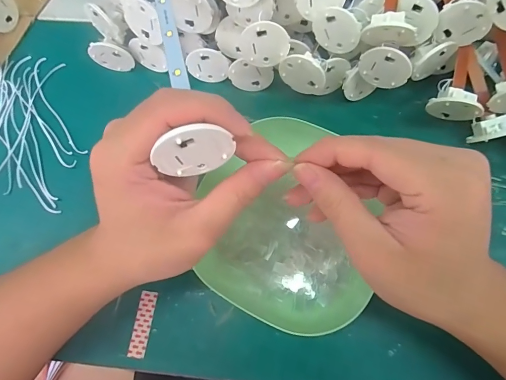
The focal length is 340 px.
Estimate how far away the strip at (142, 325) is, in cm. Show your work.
Edges: (151, 291), (135, 359)
Actual size ≈ 5.2 cm
Size in the image = √((151 - 135)² + (359 - 291)²) = 70 px
Depth = focal length × actual size / size in the image = 340 × 5.2 / 70 = 25.3 cm
